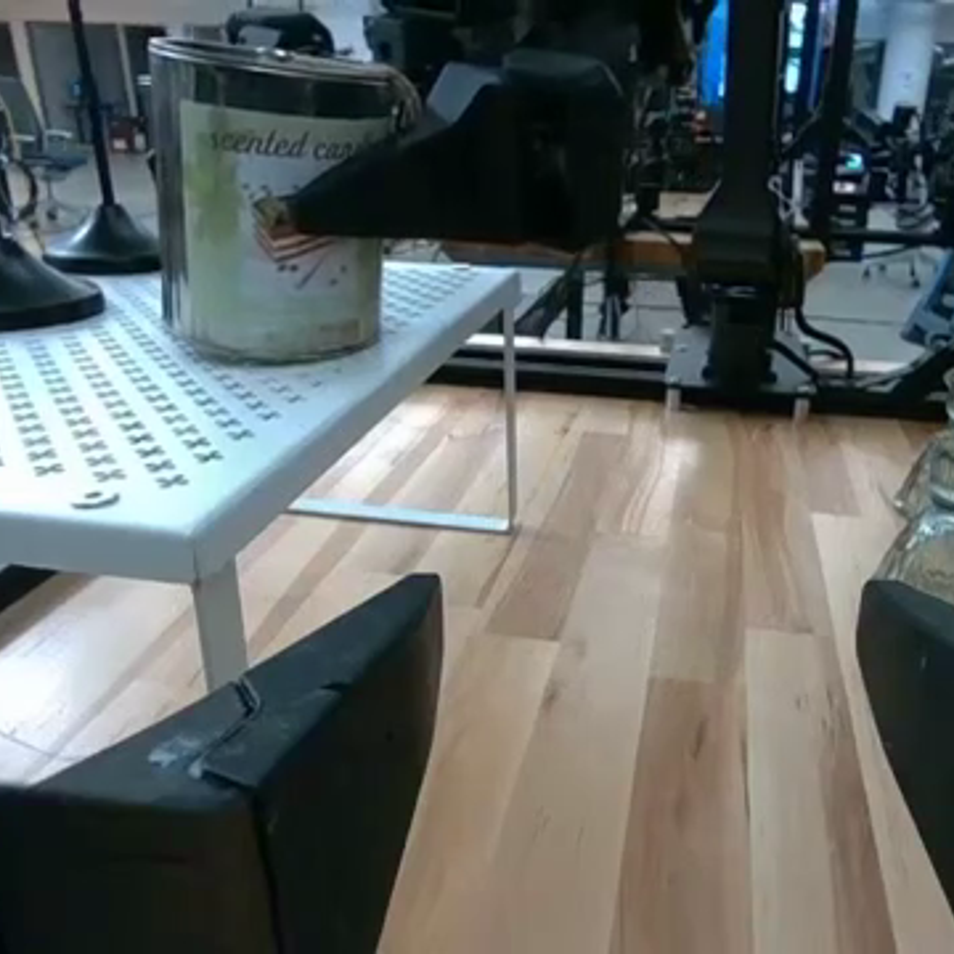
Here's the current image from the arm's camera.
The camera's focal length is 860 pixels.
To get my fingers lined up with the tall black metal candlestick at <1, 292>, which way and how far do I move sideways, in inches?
From here, 9.9 in to the left.
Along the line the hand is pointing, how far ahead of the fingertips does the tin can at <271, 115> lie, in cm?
About 18.7 cm along the axis.
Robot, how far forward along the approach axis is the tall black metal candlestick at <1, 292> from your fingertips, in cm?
26.0 cm in the pointing direction.
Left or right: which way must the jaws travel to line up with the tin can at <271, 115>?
Left, judging by the image.
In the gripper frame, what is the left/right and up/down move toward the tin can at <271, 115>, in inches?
Shift 4.2 in to the left and 2.9 in up.
